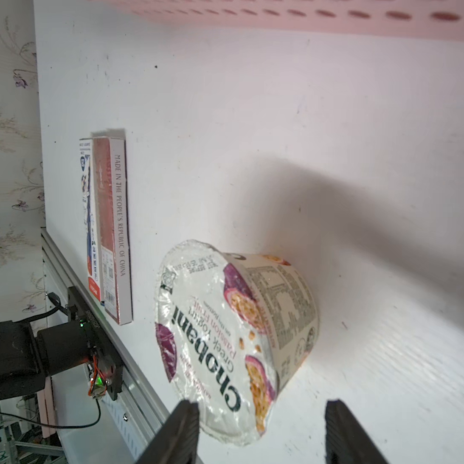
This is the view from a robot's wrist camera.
**Question:** What two moves in the plane normal to the approach direction would put the TCP in line with the yogurt cup at pixel (x=237, y=310)?
**Answer:** Left: 0.01 meters, up: 0.02 meters

**Question:** The yogurt cup at pixel (x=237, y=310): how far in front of the fingers, along the direction the hand points?
**Answer:** 0.03 meters

